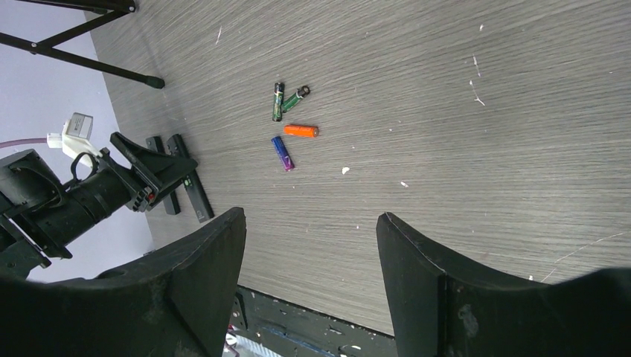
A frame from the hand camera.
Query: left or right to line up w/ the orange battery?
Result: left
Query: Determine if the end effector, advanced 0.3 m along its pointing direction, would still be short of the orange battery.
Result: no
